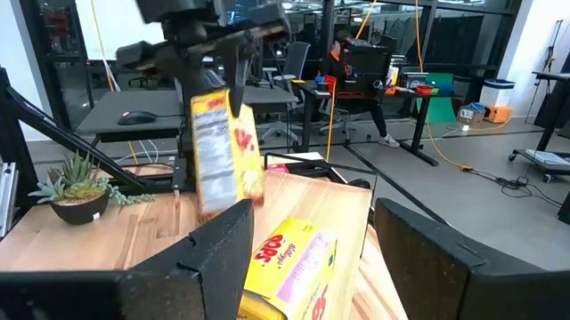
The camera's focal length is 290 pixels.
Input: Depth comparison between pixel (531, 158) and pixel (362, 46): which is farther?
Output: Pixel (531, 158)
Input: distance camera pixel (500, 184)
Measure in m.
Output: 2.95 metres
Input: How much distance separates the camera from pixel (470, 48)? Measure in m.
Output: 4.50 metres
Input: distance pixel (108, 178) and pixel (362, 46)
Measure in m.
Output: 2.26 metres
Input: How far does pixel (348, 62) sit from pixel (470, 48)? Measure in m.
Output: 3.23 metres
Input: Camera-to-pixel (108, 178) range? Measure in m.
Output: 0.69 metres
Input: Please estimate how far pixel (45, 16) lies from pixel (531, 158). Measure in m.
Output: 5.61 metres
